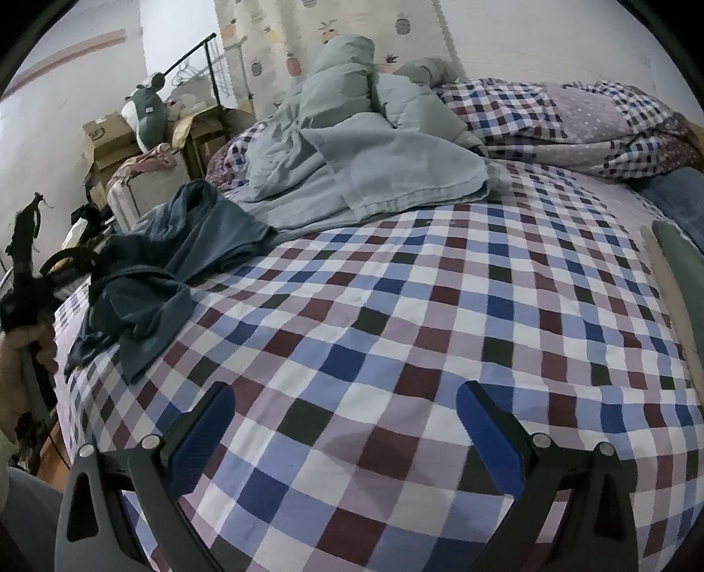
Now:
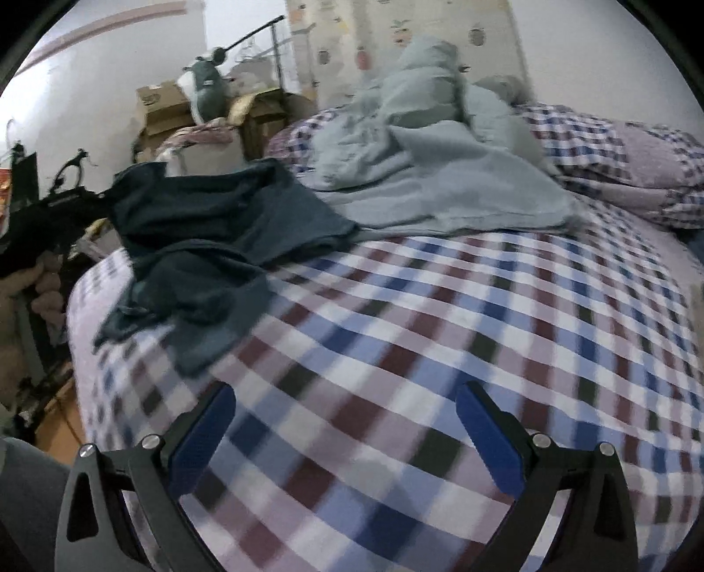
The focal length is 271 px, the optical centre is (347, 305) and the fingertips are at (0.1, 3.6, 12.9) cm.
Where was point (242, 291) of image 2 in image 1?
[169, 305]
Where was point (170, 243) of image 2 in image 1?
[112, 272]
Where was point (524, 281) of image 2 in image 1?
[431, 252]
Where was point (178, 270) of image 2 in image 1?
[119, 295]
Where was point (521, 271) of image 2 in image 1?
[429, 243]
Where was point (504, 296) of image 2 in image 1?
[406, 270]
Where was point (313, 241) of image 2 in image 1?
[231, 251]
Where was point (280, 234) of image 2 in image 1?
[206, 249]
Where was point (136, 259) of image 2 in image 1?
[90, 292]
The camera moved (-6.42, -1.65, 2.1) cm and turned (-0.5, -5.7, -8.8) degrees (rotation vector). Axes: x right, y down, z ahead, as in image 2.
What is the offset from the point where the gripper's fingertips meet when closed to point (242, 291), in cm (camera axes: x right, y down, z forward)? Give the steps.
Match in image 1: (169, 305)
Lens distortion: too large to triangulate
Estimated depth ≈ 23.1 cm
Right of the camera ≈ -9.4 cm
Down from the camera ≈ -1.2 cm
Offset = (right, down, depth) - fingertips = (-9.4, -1.2, 23.1) - (0.1, 3.6, 12.9) = (-9.5, -4.8, 10.2) cm
Would closing now pinch that exact spot? no
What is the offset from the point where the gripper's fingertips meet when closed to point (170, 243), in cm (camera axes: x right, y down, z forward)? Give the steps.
Match in image 1: (112, 272)
Lens distortion: too large to triangulate
Estimated depth ≈ 25.8 cm
Right of the camera ≈ -20.4 cm
Down from the camera ≈ -7.2 cm
Offset = (right, down, depth) - fingertips = (-20.4, -7.2, 25.8) - (0.1, 3.6, 12.9) = (-20.5, -10.8, 12.9) cm
Would closing now pinch that exact spot? no
